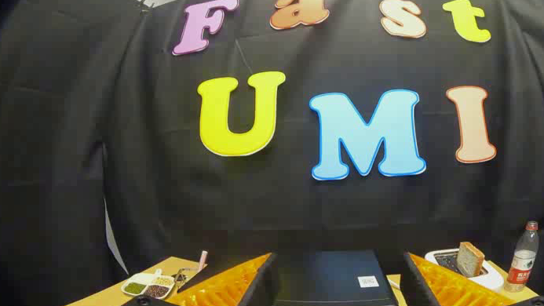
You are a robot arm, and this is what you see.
Q1. Which is farther away in this picture, the brown bread slice seen at (471,258) or the spot at (155,134)?
A1. the spot at (155,134)

Q2. quick check: the spot at (476,111) or the spot at (164,85) closer to cam?
A2. the spot at (476,111)

Q3. Judge whether the spot at (497,208) lies more than 10 inches away from the camera.
A3. yes

Q4. distance from camera to the spot at (498,77)?
A4. 24.2 inches

Q5. How far from the spot at (498,77) is the brown bread slice seen at (471,258)?
A5. 31.2 inches

Q6. Tell me how far into the scene the spot at (421,216) sits, measured from the camera.
A6. 25.9 inches

